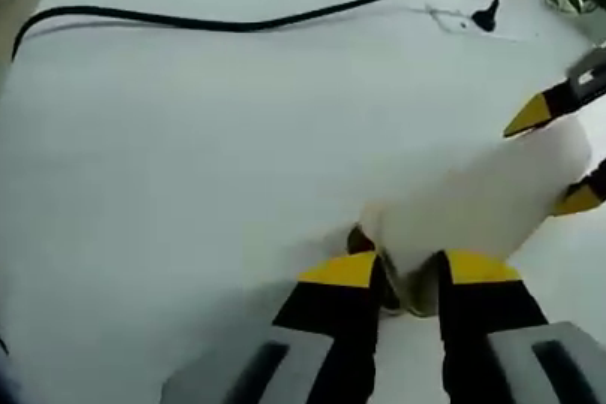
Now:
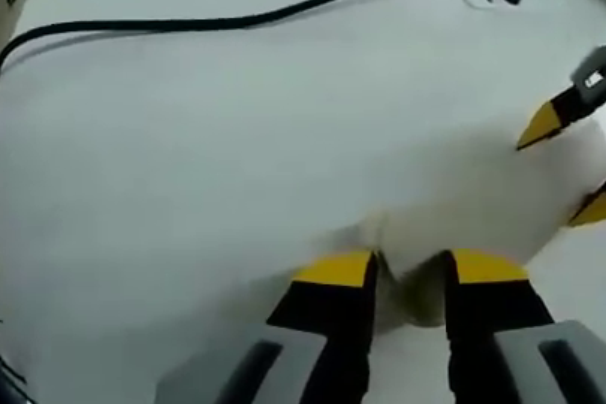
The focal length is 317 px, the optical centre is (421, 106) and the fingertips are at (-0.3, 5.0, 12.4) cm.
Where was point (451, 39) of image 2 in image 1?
[425, 57]
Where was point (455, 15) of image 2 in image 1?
[432, 38]
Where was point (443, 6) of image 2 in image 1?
[421, 29]
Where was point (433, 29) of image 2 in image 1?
[409, 47]
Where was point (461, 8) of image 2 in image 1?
[437, 32]
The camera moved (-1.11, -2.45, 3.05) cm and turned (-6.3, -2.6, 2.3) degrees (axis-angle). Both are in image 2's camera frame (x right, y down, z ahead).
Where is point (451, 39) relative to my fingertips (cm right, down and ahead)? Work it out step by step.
Match in image 1: (425, 57)
Lens distortion: small
With the camera's turn undone = (425, 57) rotated by (6.3, 2.6, -2.3) degrees = (437, 20)
Disparity in y = 20 - 39 = -19 px
Pixels from centre = 20 - 106 = -86 px
Depth = (focal length * move down - pixels from centre * move ahead) / disparity = (317 * (-2.45) - (-86) * 3.05) / (-19) = (-776.65 - (-262.3)) / (-19) = -514.35 / (-19) = 27.1 cm
Right of the camera = (x - centre x) * depth / focal length = (451 - 421) * 27.1 / 317 = 2.6 cm
Down from the camera = (y - centre y) * depth / focal length = (39 - 106) * 27.1 / 317 = -5.7 cm
From the fingertips = (right, down, depth) - fingertips = (2.6, -5.7, 27.1) - (-0.3, 5.0, 12.4) = (2.9, -10.7, 14.7) cm
Between the fingers? no
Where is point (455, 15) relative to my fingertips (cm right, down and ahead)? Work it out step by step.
Match in image 1: (432, 38)
Lens distortion: too large to triangulate
Depth by eye ≈ 30.7 cm
Right of the camera ≈ 3.4 cm
Down from the camera ≈ -9.0 cm
From the fingertips = (right, down, depth) - fingertips = (3.4, -9.0, 30.7) - (-0.3, 5.0, 12.4) = (3.7, -14.0, 18.3) cm
Between the fingers? no
